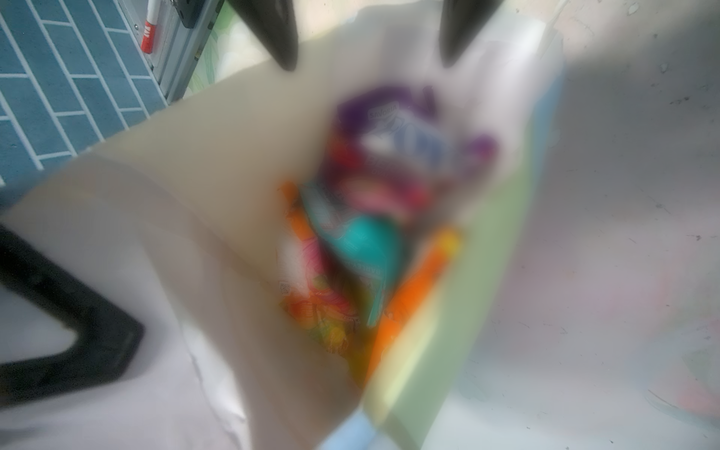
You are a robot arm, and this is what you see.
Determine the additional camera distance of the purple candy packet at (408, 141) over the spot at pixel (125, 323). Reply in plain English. The front-to-back separation from the spot at pixel (125, 323) back to the purple candy packet at (408, 141) is 0.074 m.
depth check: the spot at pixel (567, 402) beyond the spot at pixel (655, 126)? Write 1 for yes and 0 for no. 1
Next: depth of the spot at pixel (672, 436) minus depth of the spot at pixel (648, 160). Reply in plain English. With the spot at pixel (648, 160) set to zero depth, the spot at pixel (672, 436) sits at 0.044 m.
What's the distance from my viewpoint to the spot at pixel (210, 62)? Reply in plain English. The picture puts the spot at pixel (210, 62) at a depth of 0.410 m.
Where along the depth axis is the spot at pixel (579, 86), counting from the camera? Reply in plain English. As far as I can tell, the spot at pixel (579, 86) is 0.168 m from the camera.
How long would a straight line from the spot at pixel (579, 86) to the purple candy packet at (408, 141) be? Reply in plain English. The estimated distance from the purple candy packet at (408, 141) to the spot at pixel (579, 86) is 0.128 m.
